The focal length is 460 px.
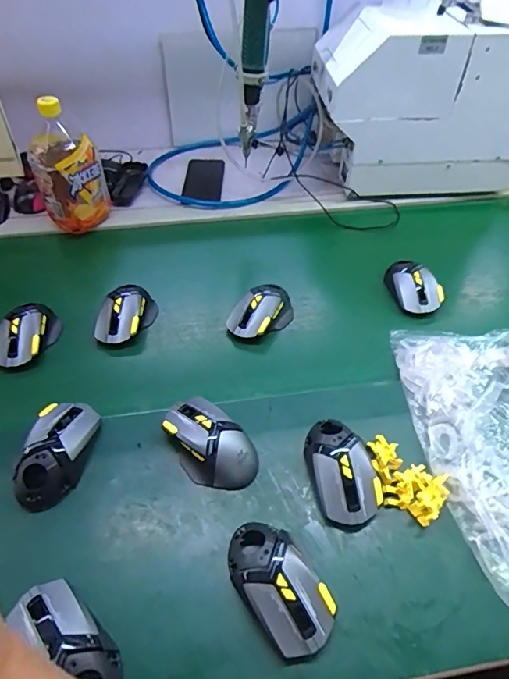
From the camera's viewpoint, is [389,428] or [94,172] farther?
[94,172]

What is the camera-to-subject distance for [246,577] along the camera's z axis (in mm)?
424

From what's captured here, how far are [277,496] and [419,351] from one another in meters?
0.265

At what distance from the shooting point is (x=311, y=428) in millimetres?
536

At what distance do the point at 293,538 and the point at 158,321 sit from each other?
1.147ft

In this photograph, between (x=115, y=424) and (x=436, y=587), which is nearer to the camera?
(x=436, y=587)

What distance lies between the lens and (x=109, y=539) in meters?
0.476

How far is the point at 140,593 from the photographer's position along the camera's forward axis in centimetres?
43.3

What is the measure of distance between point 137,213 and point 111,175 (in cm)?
9.7

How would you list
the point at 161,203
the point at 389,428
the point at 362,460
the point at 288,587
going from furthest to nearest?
the point at 161,203 > the point at 389,428 > the point at 362,460 > the point at 288,587

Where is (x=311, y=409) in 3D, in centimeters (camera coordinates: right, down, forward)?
(6.9, 8.5, 55.9)

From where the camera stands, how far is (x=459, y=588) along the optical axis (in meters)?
0.433

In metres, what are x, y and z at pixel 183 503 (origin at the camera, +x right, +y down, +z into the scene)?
(-0.075, 0.173, 0.483)

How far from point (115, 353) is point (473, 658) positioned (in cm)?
52.0

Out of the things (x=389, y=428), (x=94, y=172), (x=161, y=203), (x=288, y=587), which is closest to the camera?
(x=288, y=587)

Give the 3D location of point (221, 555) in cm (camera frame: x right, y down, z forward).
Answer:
(-3.2, 21.1, 44.8)

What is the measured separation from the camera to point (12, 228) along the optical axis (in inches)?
33.66

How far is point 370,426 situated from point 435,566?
0.509 ft

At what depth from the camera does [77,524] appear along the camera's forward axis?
49.5cm

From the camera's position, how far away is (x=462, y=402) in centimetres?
54.1

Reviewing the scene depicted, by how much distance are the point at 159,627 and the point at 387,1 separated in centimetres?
89.6

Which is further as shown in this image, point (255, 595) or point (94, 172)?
point (94, 172)

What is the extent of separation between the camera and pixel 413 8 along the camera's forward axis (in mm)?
696
